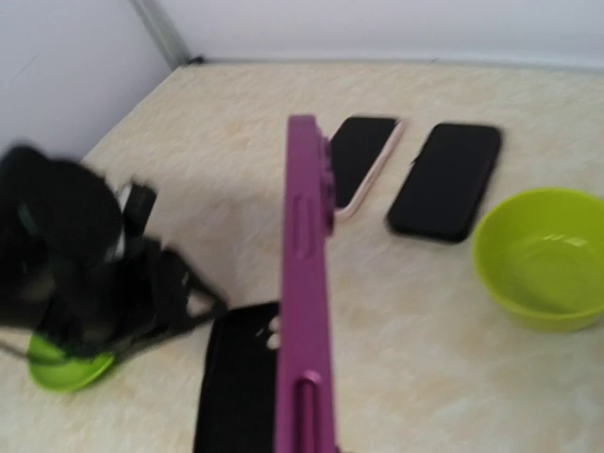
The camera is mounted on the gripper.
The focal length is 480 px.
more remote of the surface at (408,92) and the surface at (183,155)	the surface at (183,155)
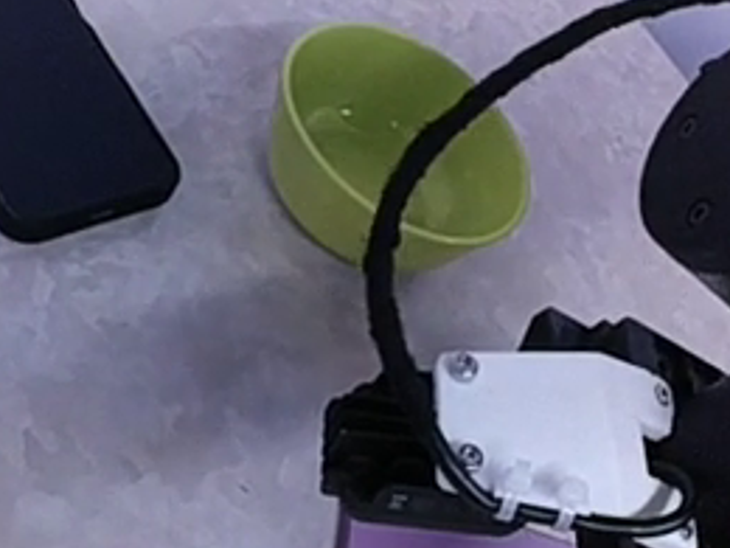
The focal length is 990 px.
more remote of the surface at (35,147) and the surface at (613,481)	the surface at (35,147)
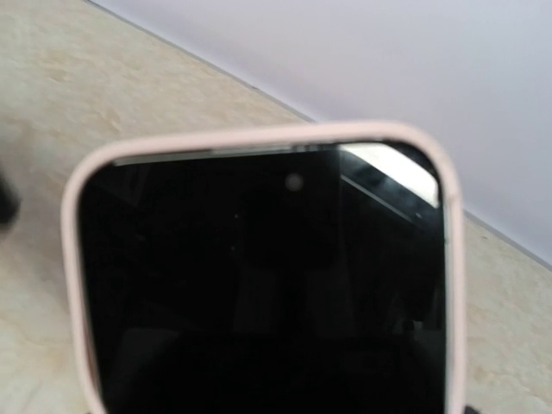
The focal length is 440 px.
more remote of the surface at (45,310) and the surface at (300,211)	the surface at (45,310)
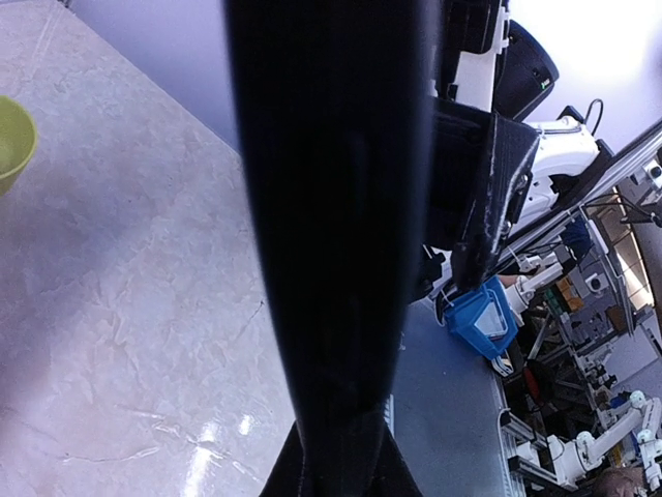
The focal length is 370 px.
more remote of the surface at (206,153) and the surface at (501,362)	the surface at (501,362)
